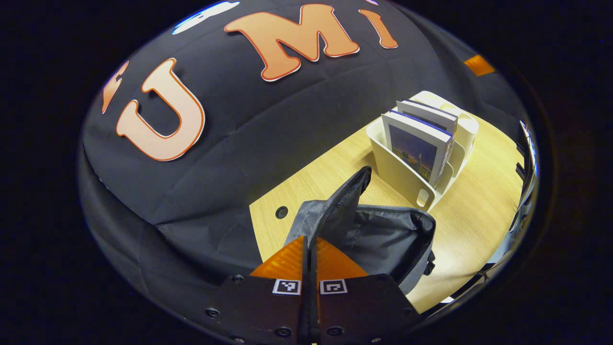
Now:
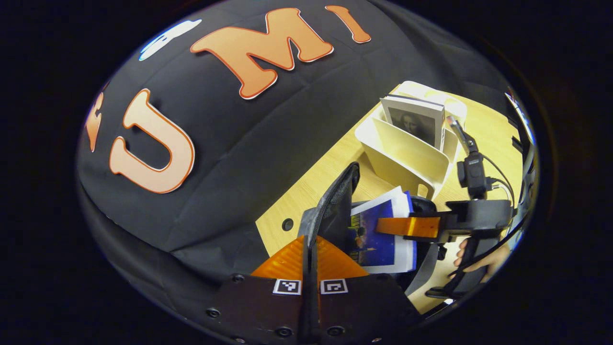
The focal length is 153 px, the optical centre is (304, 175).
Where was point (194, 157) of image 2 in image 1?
[203, 129]
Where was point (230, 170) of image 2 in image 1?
[235, 148]
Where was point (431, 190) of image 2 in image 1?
[432, 197]
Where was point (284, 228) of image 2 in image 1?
[278, 215]
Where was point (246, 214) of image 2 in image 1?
[242, 196]
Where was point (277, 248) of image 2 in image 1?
[267, 236]
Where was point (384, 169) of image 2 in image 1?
[388, 171]
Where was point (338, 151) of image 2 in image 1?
[345, 147]
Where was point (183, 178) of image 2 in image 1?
[187, 148]
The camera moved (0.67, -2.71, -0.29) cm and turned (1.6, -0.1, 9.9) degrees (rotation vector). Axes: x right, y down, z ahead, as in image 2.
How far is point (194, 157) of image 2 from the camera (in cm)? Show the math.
Same point in image 1: (203, 129)
Lens distortion: too large to triangulate
Depth by eye ~ 34.4 cm
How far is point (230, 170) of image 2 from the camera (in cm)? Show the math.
Same point in image 1: (235, 148)
Lens distortion: too large to triangulate
Depth by eye ~ 44.2 cm
